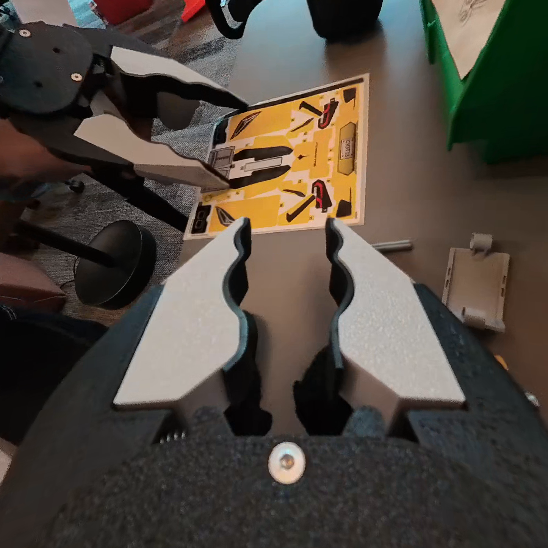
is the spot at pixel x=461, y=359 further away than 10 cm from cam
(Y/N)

N.

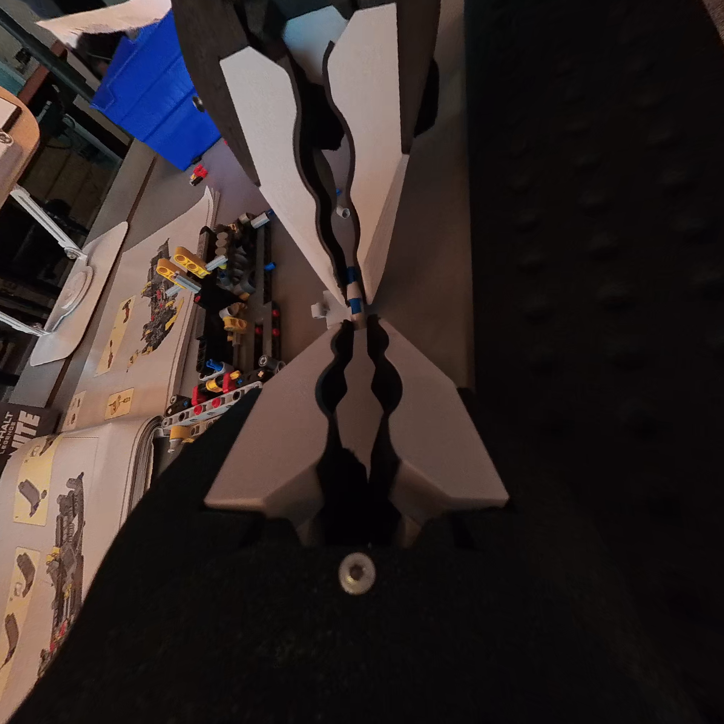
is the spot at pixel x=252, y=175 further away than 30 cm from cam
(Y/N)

N.

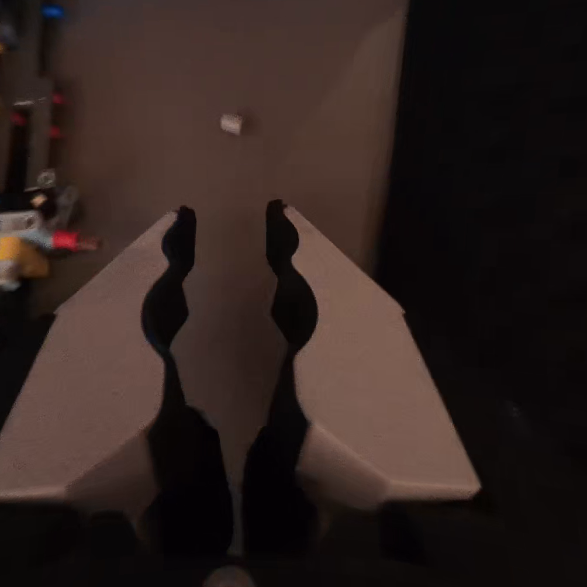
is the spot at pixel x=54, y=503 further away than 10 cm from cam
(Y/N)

N.

